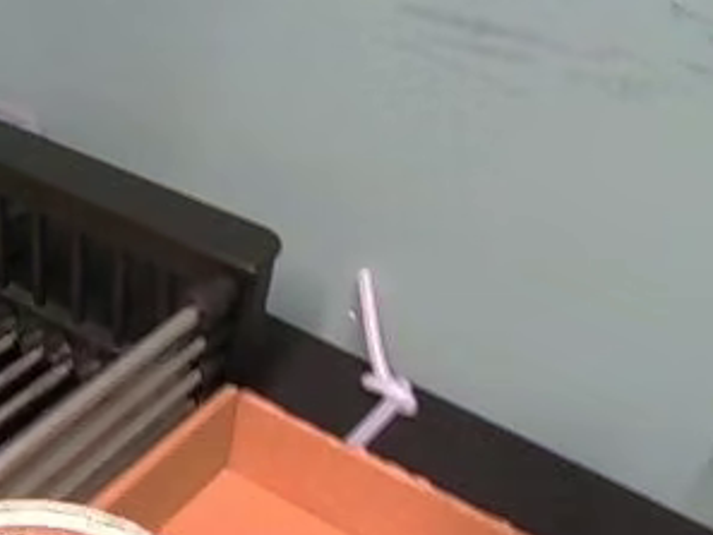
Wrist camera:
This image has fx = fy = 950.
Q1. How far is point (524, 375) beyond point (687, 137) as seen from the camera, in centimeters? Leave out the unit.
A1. 6.6

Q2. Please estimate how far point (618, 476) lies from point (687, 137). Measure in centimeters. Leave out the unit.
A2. 14.9

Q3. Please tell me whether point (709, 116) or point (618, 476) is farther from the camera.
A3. point (618, 476)

